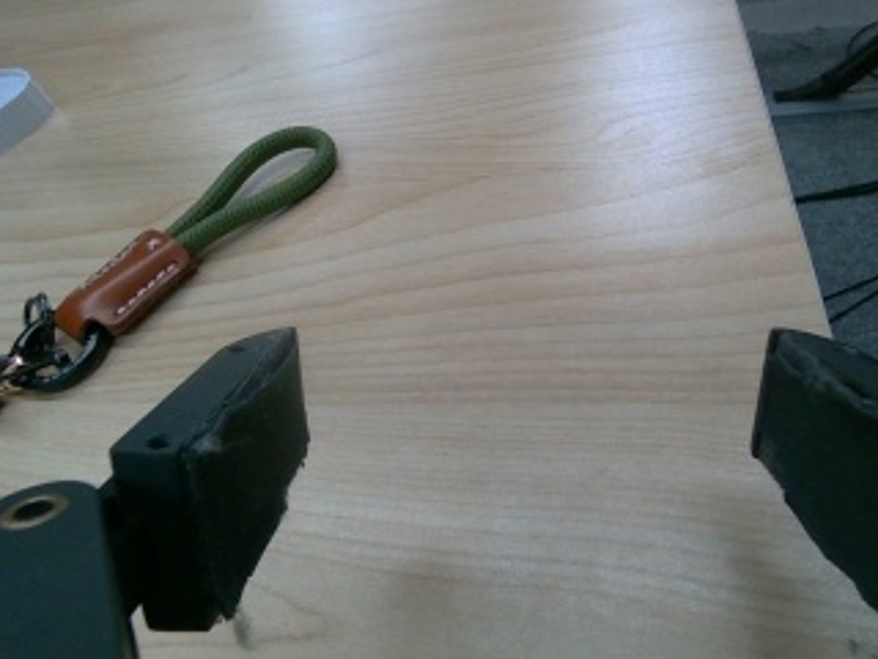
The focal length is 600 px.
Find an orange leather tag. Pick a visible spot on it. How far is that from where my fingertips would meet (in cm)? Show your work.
Where the fingertips would meet: at (528, 374), depth ~ 11.2 cm
Orange leather tag: at (138, 278), depth ~ 17.4 cm
Ahead = object depth - fingertip depth = 17.4 - 11.2 = 6.2 cm
Right of the fingertips ~ -10.9 cm
Down from the fingertips ~ -2.4 cm
Straight-line distance = sqrt(ahead**2 + right**2 + down**2) = sqrt(6.2**2 + (-10.9)**2 + (-2.4)**2) = 12.8 cm
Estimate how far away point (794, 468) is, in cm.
8.4
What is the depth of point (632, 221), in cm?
16.6
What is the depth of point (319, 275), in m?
0.17
